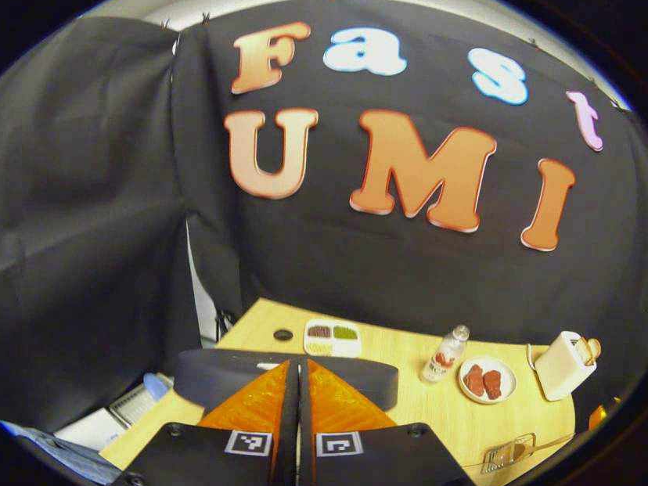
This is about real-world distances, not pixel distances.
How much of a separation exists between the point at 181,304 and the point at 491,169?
1270mm

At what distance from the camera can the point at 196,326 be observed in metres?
1.088

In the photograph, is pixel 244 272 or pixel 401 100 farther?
pixel 244 272

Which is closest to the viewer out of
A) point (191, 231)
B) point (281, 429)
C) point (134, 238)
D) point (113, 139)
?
point (281, 429)

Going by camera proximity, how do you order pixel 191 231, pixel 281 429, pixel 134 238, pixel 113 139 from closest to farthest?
pixel 281 429 < pixel 113 139 < pixel 134 238 < pixel 191 231

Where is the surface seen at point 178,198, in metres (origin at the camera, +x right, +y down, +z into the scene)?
(-0.563, -0.203, 0.840)

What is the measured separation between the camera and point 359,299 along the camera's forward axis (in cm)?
78.0

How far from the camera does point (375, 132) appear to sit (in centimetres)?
58.0

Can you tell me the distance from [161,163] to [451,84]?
0.985 m

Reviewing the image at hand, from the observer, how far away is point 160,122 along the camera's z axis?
676mm

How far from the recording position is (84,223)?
1.480 feet

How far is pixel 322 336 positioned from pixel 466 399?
43.9cm

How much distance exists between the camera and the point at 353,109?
0.578 metres

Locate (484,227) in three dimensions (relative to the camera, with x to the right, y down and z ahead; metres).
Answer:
(0.439, -0.051, 0.578)

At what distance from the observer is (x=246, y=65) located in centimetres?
59.2

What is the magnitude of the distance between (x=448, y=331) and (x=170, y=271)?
105.5 cm

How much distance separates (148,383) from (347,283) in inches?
39.00

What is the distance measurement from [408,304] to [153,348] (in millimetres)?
1013

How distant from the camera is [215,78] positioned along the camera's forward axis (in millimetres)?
638

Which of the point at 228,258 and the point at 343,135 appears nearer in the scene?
the point at 343,135

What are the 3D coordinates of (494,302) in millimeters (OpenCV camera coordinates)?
(529, 199, 619)

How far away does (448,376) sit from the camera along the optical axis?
0.500 meters
